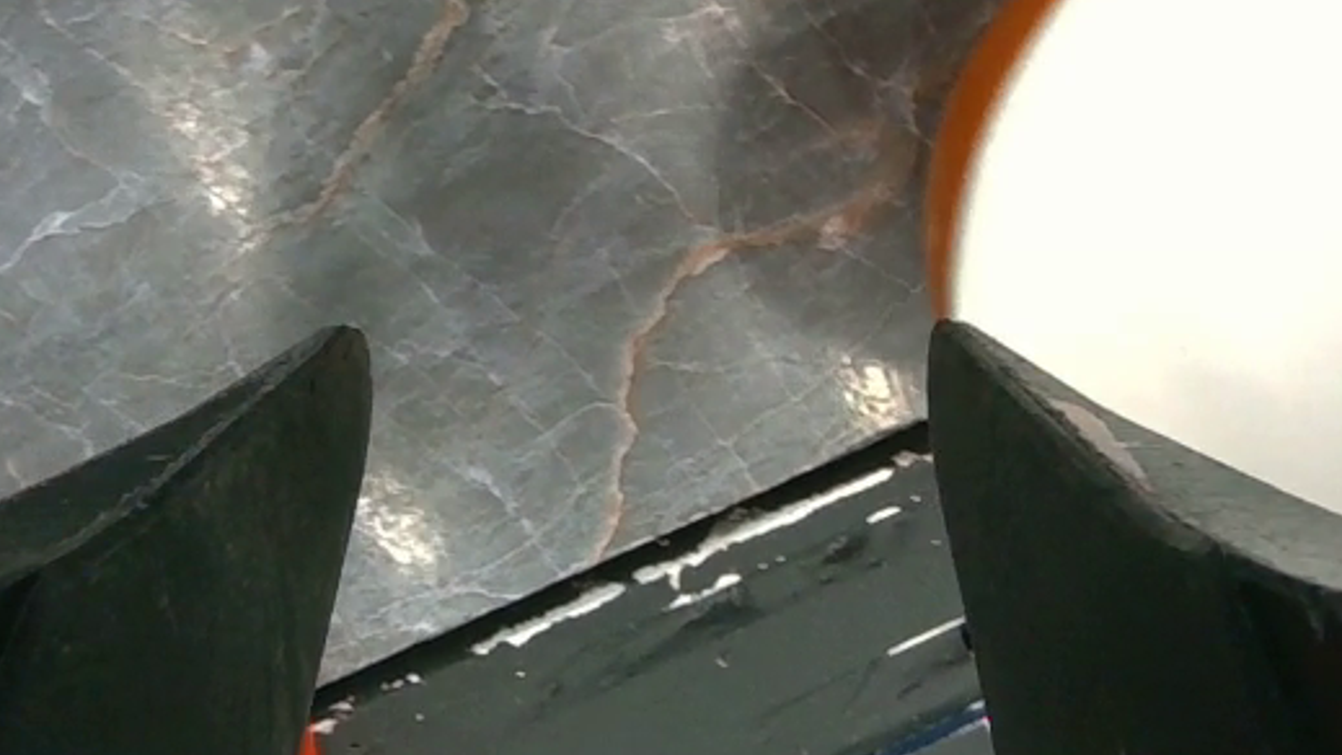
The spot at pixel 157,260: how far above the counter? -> Its height is 0.000 m.
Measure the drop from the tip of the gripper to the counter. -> I'd estimate 0.053 m.
